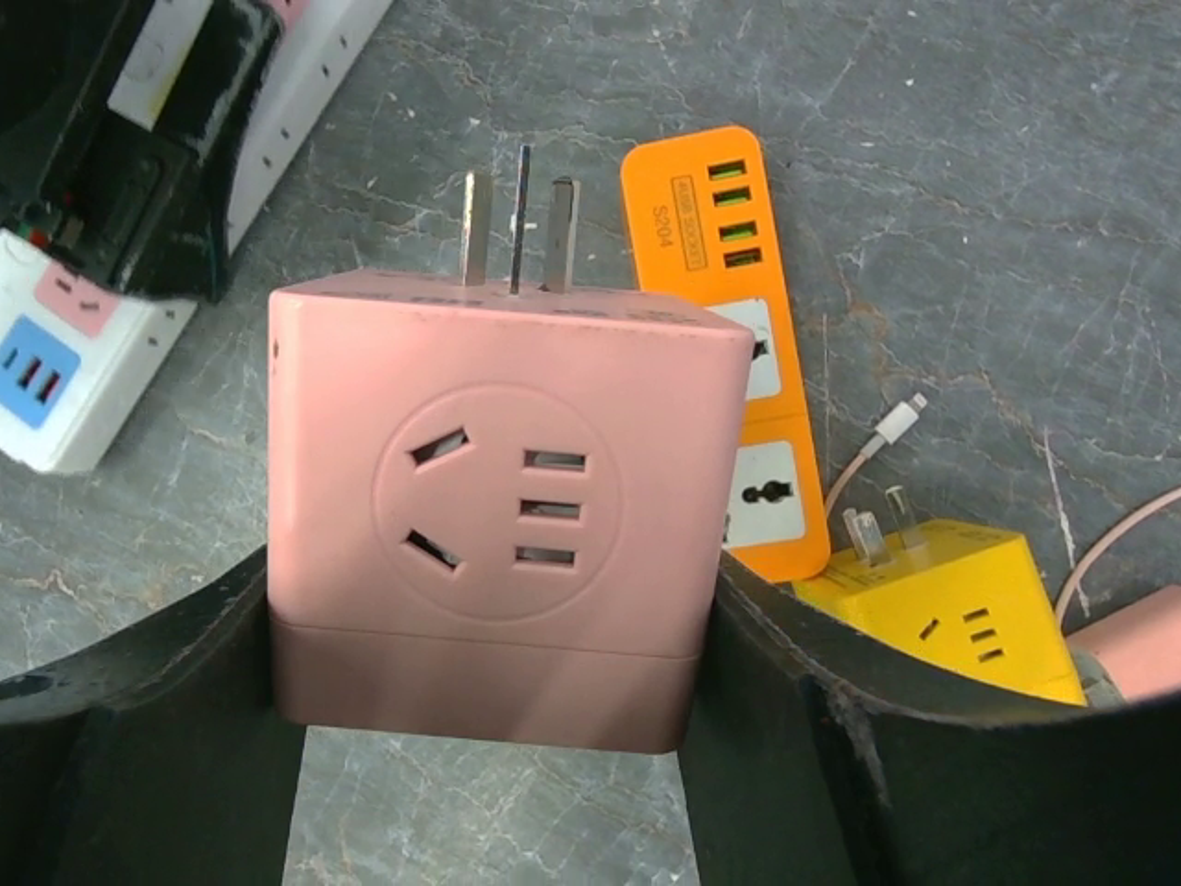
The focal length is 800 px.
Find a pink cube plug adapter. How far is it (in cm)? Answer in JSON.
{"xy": [504, 499], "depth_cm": 9.8}
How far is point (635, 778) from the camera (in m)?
0.308
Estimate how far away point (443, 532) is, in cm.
10.0
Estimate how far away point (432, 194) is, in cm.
32.2
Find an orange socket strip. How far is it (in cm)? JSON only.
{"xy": [777, 410], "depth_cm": 27.2}
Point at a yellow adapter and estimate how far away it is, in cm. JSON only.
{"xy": [975, 600], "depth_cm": 23.6}
